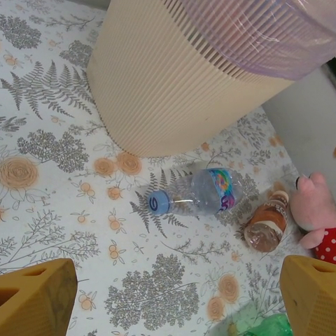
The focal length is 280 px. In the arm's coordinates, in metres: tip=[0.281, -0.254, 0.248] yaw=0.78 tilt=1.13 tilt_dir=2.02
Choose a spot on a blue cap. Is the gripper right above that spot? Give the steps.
Blue cap: pixel (159, 202)
Going straight down, the gripper lands at: (39, 321)
Error right in the picture ~ 0.108 m
Error up in the picture ~ 0.139 m
Picture right, in the arm's axes = (cos(yaw), sin(yaw)) = (cos(0.78), sin(0.78)) = (0.711, 0.703)
Picture up, in the arm's axes = (-sin(yaw), cos(yaw)) = (-0.703, 0.711)
Move = error right * picture right + error up * picture up = 0.108 * (0.711, 0.703) + 0.139 * (-0.703, 0.711) = (-0.021, 0.175) m
Target = tip + move = (0.281, -0.254) + (-0.021, 0.175) = (0.260, -0.079) m
Distance to move = sqrt((-0.021)**2 + 0.175**2) = 0.176 m
Lined up (within 0.02 m)? 0.176 >= 0.02, so no
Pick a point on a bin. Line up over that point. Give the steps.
Bin: pixel (183, 77)
Going straight down, the gripper lands at: (39, 321)
Error right in the picture ~ 0.058 m
Error up in the picture ~ 0.218 m
Picture right, in the arm's axes = (cos(yaw), sin(yaw)) = (cos(0.78), sin(0.78)) = (0.711, 0.703)
Picture up, in the arm's axes = (-sin(yaw), cos(yaw)) = (-0.703, 0.711)
Move = error right * picture right + error up * picture up = 0.058 * (0.711, 0.703) + 0.218 * (-0.703, 0.711) = (-0.112, 0.196) m
Target = tip + move = (0.281, -0.254) + (-0.112, 0.196) = (0.169, -0.058) m
Distance to move = sqrt((-0.112)**2 + 0.196**2) = 0.226 m
Already lined up (within 0.02 m)? 0.226 >= 0.02, so no
